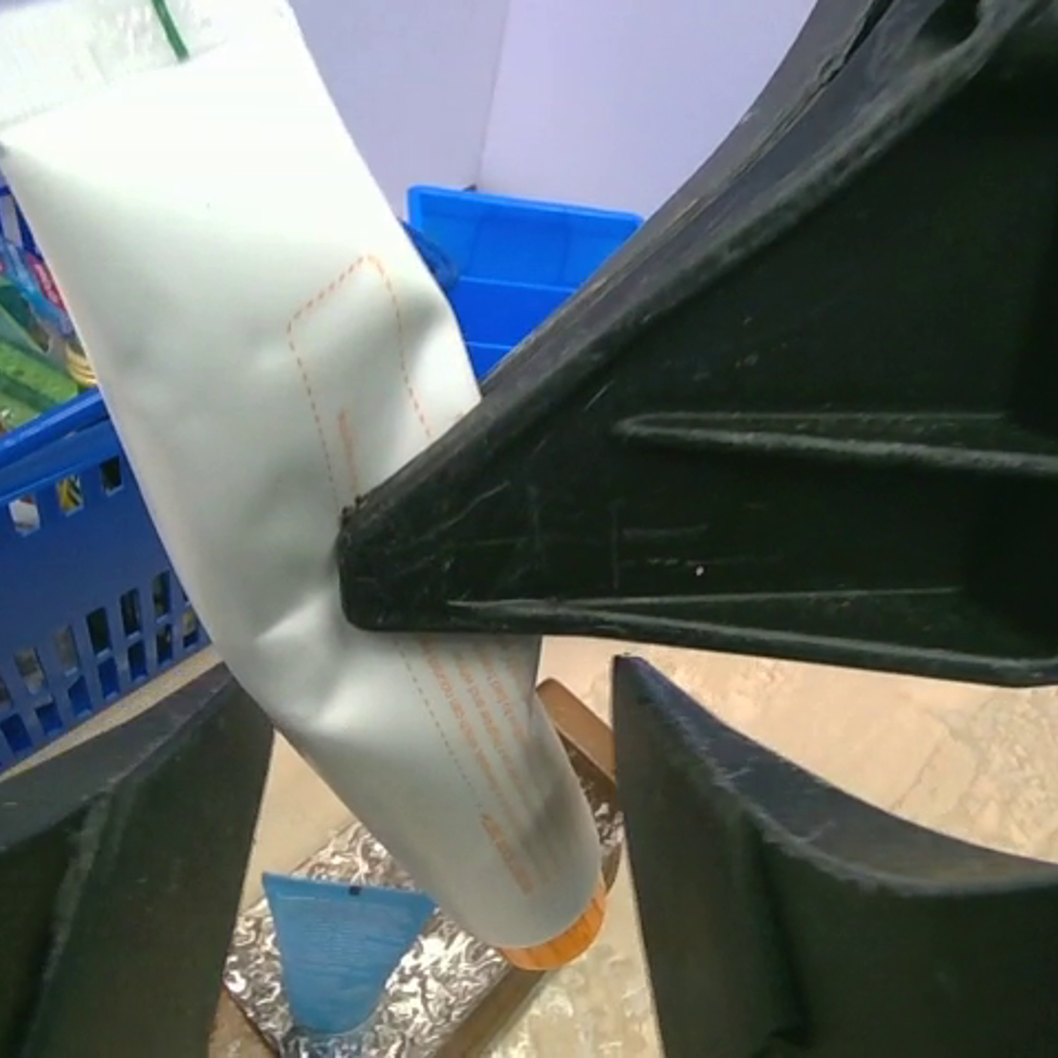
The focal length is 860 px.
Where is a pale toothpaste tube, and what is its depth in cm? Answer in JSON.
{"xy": [270, 331], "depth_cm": 8.1}
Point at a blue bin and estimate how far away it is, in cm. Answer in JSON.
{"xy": [521, 252], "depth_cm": 71.0}
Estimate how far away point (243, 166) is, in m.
0.077
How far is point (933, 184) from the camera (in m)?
0.080
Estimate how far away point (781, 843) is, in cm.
7.4
